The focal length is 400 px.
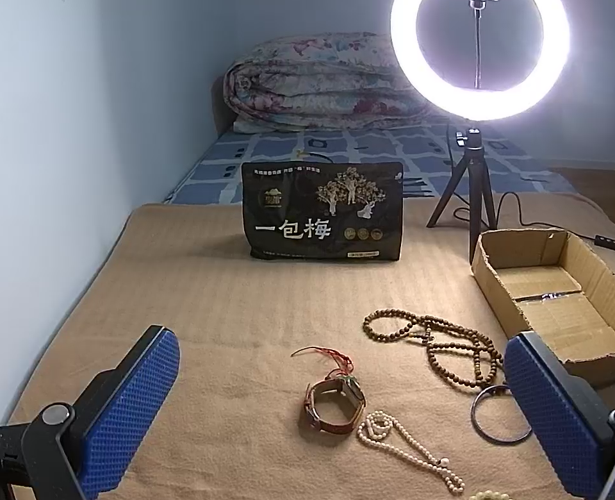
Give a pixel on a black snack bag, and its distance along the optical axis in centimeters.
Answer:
(325, 209), 57.5 centimeters

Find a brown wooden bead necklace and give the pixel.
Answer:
[439, 342]

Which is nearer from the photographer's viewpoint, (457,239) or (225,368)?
(225,368)

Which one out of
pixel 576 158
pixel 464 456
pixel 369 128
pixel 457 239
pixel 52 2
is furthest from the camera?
pixel 576 158

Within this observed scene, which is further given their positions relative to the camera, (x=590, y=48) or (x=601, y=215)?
(x=590, y=48)

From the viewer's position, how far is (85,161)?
558 mm

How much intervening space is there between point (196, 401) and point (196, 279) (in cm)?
22.6

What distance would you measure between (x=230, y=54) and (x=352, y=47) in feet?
1.795

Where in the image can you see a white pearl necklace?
(407, 445)

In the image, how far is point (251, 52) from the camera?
1.171 metres

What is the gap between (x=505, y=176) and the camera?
0.903m

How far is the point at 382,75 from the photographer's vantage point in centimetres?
120.0

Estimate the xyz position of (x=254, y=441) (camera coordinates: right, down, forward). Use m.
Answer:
(-0.052, 0.182, 0.340)

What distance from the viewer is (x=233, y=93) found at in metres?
1.214

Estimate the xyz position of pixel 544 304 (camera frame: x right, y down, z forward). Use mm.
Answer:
(317, 79, 460)

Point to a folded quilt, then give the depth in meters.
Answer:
(316, 83), 1.221 meters

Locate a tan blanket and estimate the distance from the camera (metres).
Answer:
(240, 316), 0.498 metres

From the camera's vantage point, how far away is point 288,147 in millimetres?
1154

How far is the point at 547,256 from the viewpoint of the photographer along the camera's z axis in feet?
1.739

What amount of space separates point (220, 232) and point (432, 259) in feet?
1.188

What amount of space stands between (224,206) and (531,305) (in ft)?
1.896

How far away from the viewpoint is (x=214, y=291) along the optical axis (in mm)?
543

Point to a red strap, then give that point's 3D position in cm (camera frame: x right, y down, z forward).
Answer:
(332, 401), at (2.4, 15.4, 37.9)
